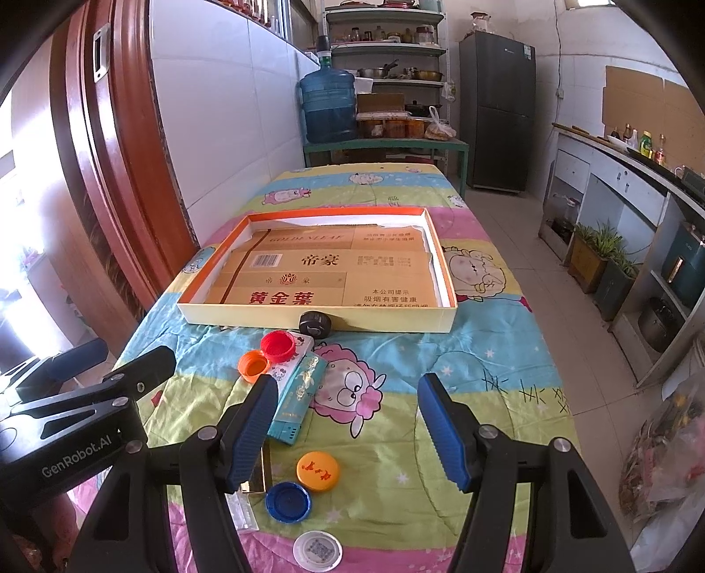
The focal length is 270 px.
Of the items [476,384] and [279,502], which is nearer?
[279,502]

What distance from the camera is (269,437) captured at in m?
0.186

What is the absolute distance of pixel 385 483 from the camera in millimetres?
157

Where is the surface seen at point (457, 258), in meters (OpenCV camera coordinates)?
(0.145, -0.067, 0.342)

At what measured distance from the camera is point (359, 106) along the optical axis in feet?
3.565

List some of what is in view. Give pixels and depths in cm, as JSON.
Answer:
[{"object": "yellow cap", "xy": [317, 470], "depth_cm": 15.6}, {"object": "teal pack", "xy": [300, 399], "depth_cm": 20.0}]

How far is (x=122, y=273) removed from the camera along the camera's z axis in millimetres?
402

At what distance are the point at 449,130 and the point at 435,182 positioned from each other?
2.582 ft

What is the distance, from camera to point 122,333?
0.521m

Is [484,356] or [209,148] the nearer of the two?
[484,356]

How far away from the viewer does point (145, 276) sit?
36.8 cm

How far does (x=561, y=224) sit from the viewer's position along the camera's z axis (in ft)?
3.931

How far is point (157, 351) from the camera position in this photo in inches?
4.68

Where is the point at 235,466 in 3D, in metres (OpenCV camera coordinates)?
(-0.034, 0.046, 0.064)

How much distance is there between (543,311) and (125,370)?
1270 millimetres

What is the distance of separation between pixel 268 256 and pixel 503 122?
7.600 feet

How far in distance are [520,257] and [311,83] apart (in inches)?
54.42

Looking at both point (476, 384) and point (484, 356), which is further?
point (484, 356)
